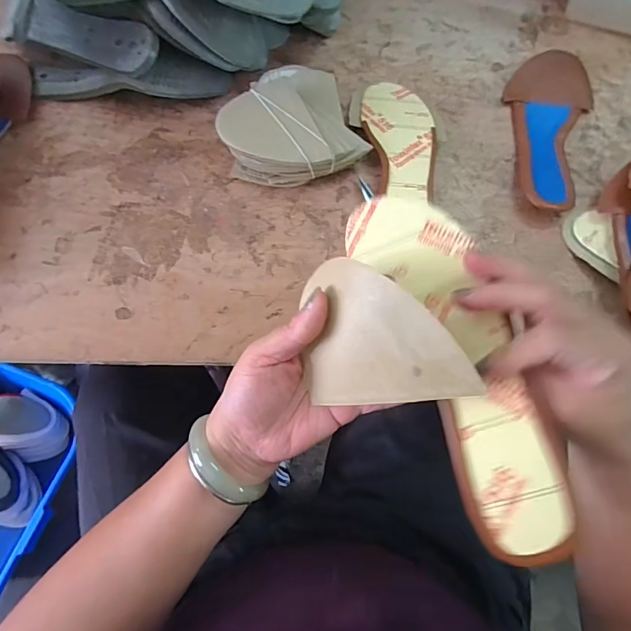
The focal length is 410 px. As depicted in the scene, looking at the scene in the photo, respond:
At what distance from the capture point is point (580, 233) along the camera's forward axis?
1.418ft

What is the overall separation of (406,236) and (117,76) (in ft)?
1.21

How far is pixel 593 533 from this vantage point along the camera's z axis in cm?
28.9

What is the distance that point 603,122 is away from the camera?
498 mm

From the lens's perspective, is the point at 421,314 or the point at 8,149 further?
the point at 8,149

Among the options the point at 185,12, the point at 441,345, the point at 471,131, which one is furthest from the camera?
the point at 471,131

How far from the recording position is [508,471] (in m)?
0.23

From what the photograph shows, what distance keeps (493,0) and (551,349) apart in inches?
22.83

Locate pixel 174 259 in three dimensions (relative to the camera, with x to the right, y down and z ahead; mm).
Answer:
(-138, -55, 402)

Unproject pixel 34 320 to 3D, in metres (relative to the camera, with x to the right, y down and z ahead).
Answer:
(-0.254, 0.005, 0.371)

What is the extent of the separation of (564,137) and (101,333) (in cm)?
54.3

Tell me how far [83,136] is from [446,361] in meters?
0.45

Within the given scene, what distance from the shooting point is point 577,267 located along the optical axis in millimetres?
420

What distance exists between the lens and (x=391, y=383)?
0.780ft

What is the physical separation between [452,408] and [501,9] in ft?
1.93

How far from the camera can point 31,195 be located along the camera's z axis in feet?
1.37

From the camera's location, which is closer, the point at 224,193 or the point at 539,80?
the point at 224,193

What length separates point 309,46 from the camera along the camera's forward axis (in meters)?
0.52

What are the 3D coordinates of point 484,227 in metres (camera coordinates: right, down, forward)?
(0.178, -0.093, 0.433)

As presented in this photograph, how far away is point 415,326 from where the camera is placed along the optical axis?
0.22 meters

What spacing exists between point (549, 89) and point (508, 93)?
48 millimetres

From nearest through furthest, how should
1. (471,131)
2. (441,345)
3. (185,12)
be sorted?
(441,345) < (185,12) < (471,131)

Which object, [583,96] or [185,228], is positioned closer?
[185,228]
